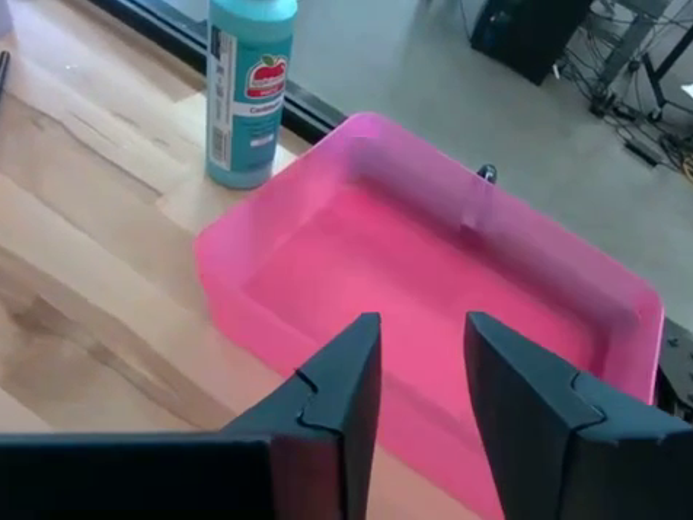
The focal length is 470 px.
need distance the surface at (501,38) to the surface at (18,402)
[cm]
265.9 cm
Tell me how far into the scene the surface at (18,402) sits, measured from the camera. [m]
0.246 m
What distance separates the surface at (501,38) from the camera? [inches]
94.2 in
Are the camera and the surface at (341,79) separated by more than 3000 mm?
no
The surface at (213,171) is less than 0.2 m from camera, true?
no
